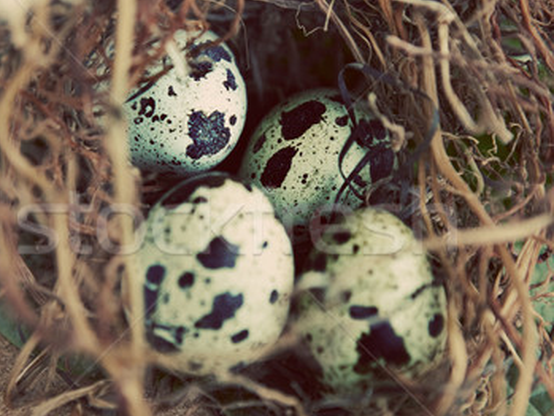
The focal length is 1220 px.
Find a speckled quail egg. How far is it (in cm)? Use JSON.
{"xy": [215, 273], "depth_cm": 18.9}
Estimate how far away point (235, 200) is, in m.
0.193
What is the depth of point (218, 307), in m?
0.188
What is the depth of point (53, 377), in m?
0.199
